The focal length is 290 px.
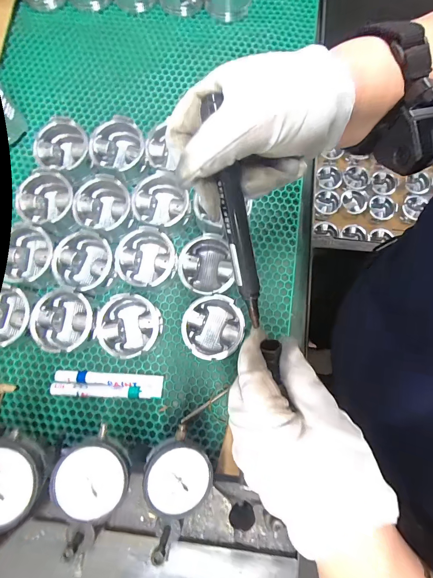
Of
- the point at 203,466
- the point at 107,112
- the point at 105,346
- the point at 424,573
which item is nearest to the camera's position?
the point at 424,573

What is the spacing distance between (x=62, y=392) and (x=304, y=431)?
34.1cm

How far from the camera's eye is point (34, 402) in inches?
15.87

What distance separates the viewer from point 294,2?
1.722 feet

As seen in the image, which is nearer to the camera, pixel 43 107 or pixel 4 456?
pixel 4 456

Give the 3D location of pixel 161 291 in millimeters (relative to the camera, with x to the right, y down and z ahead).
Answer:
(-79, 4, 424)

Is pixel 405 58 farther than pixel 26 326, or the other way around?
pixel 26 326

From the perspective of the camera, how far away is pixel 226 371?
400 mm

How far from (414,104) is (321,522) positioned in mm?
254

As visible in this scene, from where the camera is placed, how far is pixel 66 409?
40.0 centimetres

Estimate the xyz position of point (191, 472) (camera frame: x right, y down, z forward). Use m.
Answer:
(-0.020, 0.151, 0.242)

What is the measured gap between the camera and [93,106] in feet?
1.588

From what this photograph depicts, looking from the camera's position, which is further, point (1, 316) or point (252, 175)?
point (1, 316)

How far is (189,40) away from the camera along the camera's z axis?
0.503 m

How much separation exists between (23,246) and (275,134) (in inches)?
16.17

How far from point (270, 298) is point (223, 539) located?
10.65 inches

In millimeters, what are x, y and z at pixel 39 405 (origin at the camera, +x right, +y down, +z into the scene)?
(-242, 159, 402)

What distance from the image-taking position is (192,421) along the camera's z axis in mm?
390

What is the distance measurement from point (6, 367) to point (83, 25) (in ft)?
1.944

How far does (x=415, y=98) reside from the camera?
0.590ft

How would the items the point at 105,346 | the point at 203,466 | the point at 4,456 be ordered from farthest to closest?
the point at 105,346 → the point at 203,466 → the point at 4,456

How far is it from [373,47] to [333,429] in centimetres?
23.3

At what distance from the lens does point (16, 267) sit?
0.411m
